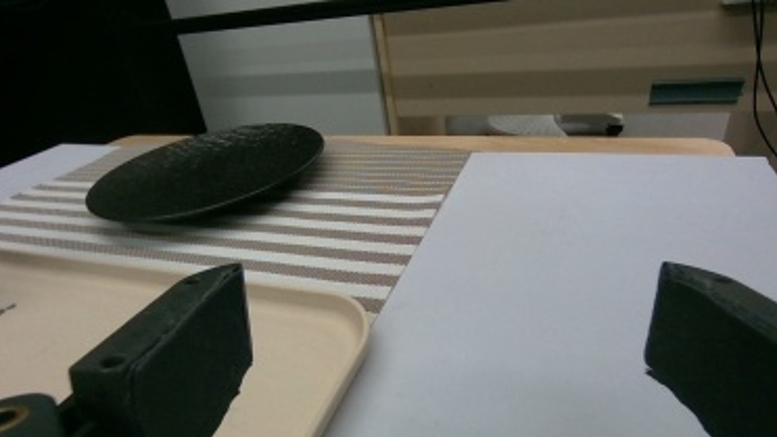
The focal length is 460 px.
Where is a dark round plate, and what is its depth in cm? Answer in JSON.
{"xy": [205, 172], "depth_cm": 43.6}
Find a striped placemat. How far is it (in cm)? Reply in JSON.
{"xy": [331, 237], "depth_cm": 31.9}
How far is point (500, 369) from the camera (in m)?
0.20
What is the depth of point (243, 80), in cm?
159.8
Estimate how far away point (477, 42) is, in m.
1.33
